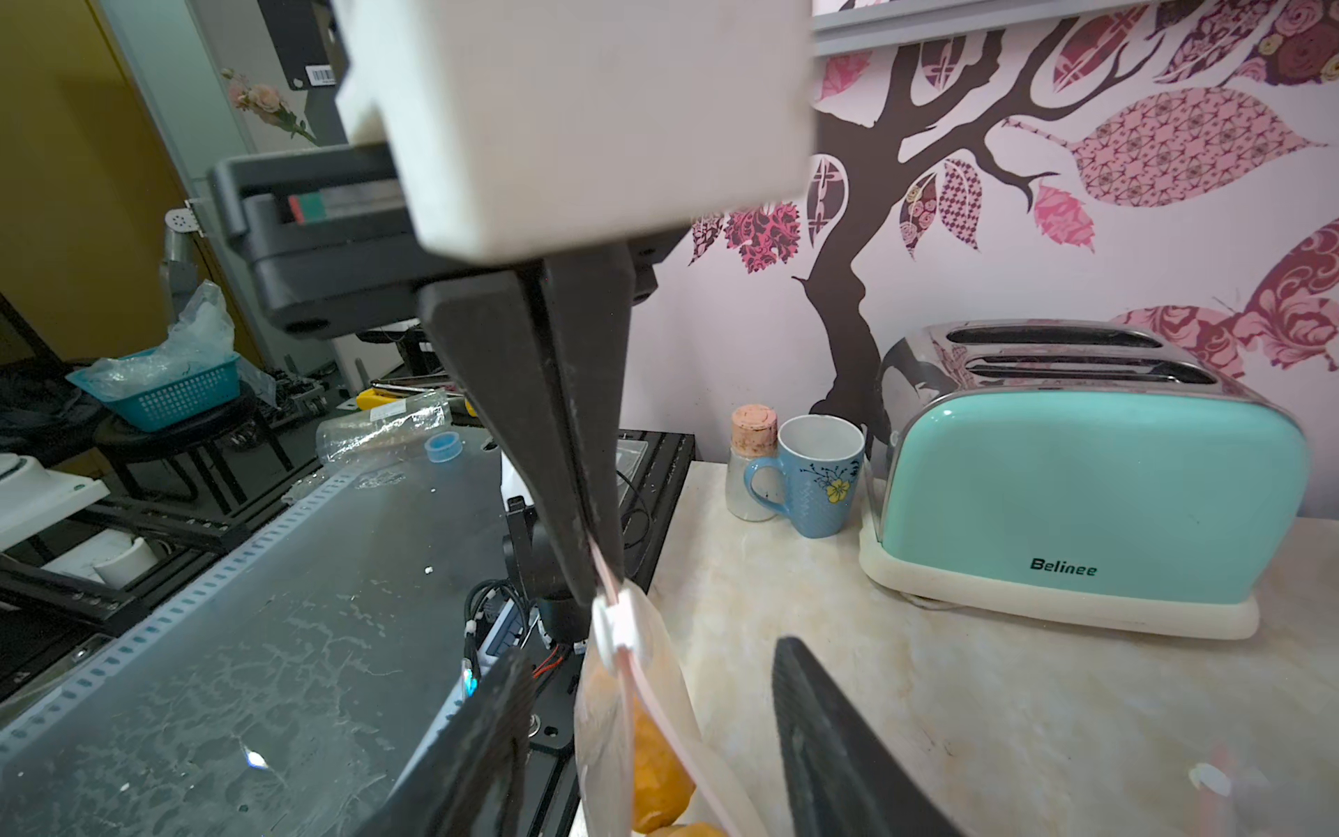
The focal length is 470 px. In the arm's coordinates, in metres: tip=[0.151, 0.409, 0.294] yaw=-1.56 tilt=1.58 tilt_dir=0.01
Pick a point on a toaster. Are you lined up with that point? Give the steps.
Toaster: at (1088, 499)
Where the gripper would land if it went straight down: below the image
Error right in the image ≈ 0.310 m
Error up in the image ≈ 0.218 m
Image right, in the arm's axes = (cos(yaw), sin(yaw)) = (cos(-1.56), sin(-1.56)) = (0.011, -1.000)
Image up, in the arm's axes = (-sin(yaw), cos(yaw)) = (1.000, 0.011)
Move = error right × image right + error up × image up = 0.310 × (0.011, -1.000) + 0.218 × (1.000, 0.011) = (0.221, -0.308) m
New position = tip + move = (0.151, 0.409) + (0.221, -0.308) = (0.372, 0.101) m
Length of the move = √(0.221² + (-0.308)²) = 0.379 m
Lined up (within 0.02 m)? 0.379 ≥ 0.02, so no
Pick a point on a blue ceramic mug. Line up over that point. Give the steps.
Blue ceramic mug: at (812, 478)
Where the gripper would land if it went straight down: below the image
Error right in the image ≈ 0.142 m
Error up in the image ≈ 0.315 m
Image right, in the arm's axes = (cos(yaw), sin(yaw)) = (cos(-1.56), sin(-1.56)) = (0.011, -1.000)
Image up, in the arm's axes = (-sin(yaw), cos(yaw)) = (1.000, 0.011)
Move = error right × image right + error up × image up = 0.142 × (0.011, -1.000) + 0.315 × (1.000, 0.011) = (0.317, -0.139) m
New position = tip + move = (0.151, 0.409) + (0.317, -0.139) = (0.468, 0.270) m
Length of the move = √(0.317² + (-0.139)²) = 0.346 m
Lined up to begin with (within 0.02 m)? 0.346 ≥ 0.02, so no
